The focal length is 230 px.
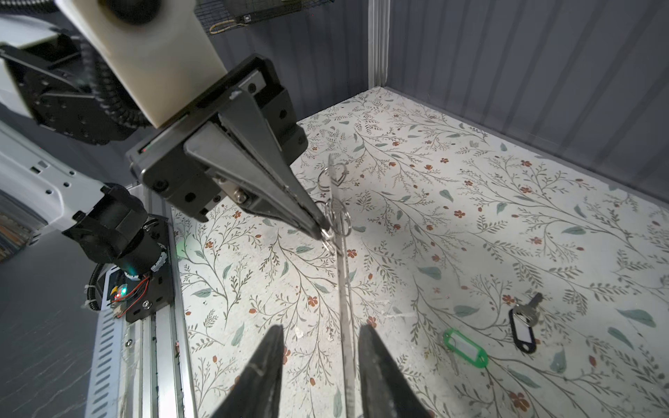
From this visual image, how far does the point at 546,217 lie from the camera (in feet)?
1.25

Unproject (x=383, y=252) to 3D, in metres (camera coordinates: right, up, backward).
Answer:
(0.100, -0.075, -0.386)

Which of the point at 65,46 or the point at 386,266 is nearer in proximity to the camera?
the point at 65,46

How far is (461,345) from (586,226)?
0.917 feet

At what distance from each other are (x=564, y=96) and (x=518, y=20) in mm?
162

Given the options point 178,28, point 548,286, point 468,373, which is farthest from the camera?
point 548,286

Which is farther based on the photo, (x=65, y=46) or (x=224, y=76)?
(x=65, y=46)

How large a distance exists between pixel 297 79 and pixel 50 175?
579 mm

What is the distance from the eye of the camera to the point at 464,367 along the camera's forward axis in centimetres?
27.1

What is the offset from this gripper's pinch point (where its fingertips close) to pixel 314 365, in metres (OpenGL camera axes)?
(-0.009, -0.141, -0.201)

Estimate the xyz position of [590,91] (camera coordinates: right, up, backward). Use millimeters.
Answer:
(467, 182, -409)

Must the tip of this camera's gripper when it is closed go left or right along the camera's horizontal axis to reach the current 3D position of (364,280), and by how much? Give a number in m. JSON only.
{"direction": "right", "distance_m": 0.065}

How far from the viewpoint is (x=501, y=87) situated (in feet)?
1.72

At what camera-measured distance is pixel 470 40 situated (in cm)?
53.9

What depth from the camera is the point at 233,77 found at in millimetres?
143

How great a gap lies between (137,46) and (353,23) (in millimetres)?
768

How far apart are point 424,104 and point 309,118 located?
1.126 ft

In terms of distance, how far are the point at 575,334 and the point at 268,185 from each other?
39.1cm

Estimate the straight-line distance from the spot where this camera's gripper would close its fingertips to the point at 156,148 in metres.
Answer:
0.12

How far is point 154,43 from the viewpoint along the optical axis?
93 mm

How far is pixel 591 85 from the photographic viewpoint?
1.329 ft

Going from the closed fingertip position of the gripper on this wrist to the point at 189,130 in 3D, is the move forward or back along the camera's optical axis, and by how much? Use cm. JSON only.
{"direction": "forward", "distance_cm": 3.0}

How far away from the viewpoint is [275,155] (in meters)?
0.12

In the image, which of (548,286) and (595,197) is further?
(595,197)

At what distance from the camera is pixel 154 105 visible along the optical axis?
12.4cm

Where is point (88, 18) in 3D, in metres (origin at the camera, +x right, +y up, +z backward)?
(-0.075, 0.056, -0.076)

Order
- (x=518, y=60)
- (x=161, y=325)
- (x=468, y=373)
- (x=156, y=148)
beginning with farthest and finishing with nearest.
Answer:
(x=518, y=60), (x=161, y=325), (x=468, y=373), (x=156, y=148)
